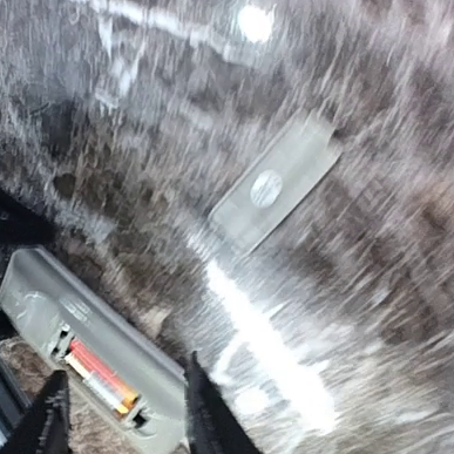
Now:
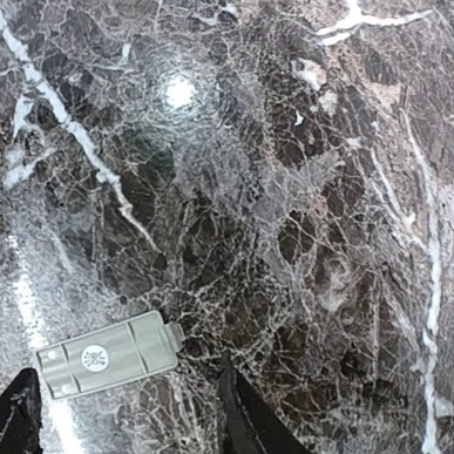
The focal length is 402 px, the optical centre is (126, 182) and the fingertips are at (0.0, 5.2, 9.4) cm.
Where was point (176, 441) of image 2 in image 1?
[373, 241]
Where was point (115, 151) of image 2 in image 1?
[194, 17]
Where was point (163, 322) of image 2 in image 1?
[307, 124]
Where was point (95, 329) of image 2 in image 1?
[251, 164]
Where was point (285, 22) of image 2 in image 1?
out of view
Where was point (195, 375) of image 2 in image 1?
[360, 162]
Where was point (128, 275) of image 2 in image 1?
[257, 102]
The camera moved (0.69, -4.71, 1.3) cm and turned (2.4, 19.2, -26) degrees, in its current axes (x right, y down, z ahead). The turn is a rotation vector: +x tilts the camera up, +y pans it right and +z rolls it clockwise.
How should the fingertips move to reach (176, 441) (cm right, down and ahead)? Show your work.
Same point in image 1: (373, 241)
Lens distortion: too large to triangulate
Depth by eye ≈ 13.5 cm
Right of the camera ≈ 2.0 cm
Down from the camera ≈ 10.2 cm
From the fingertips = (right, down, depth) - fingertips = (2.0, 10.2, 13.5) - (0.0, 5.2, 9.4) = (2.0, 5.0, 4.1) cm
Between the fingers? no
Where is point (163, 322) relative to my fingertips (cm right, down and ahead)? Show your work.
Same point in image 1: (307, 124)
Lens distortion: significant, but it mostly cancels in the depth
Corrected for the turn = (307, 124) rotated by (-2.4, -19.2, 26) degrees = (168, 194)
Disparity in y = 194 - 322 = -128 px
Pixels from centre = 194 - 182 = 12 px
Depth = (focal length * move down - pixels from centre * move ahead) / disparity = (402 * (-4.71) - 12 * 1.3) / (-128) = (-1893.42 - 15.6) / (-128) = -1909.02 / (-128) = 14.9 cm
Right of the camera ≈ 1.5 cm
Down from the camera ≈ 5.4 cm
From the fingertips = (right, down, depth) - fingertips = (1.5, 5.4, 14.9) - (0.0, 5.2, 9.4) = (1.5, 0.2, 5.5) cm
Between the fingers? no
